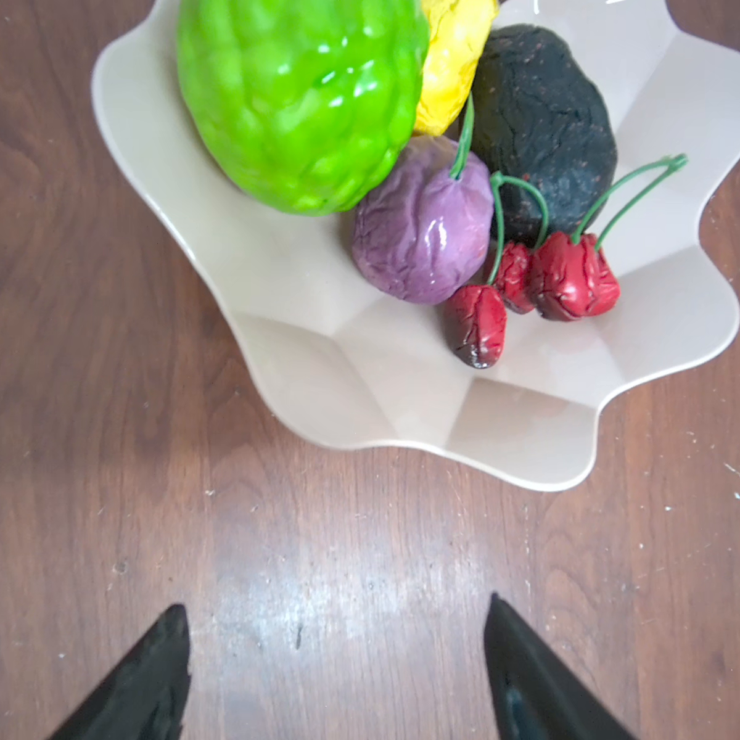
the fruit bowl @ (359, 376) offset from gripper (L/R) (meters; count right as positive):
0.009
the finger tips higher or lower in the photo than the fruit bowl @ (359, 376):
lower
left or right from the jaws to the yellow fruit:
right
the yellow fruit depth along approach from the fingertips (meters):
0.123
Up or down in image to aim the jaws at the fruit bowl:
up
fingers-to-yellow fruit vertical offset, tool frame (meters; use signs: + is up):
0.123
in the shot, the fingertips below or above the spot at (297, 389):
below
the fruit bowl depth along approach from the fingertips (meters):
0.082
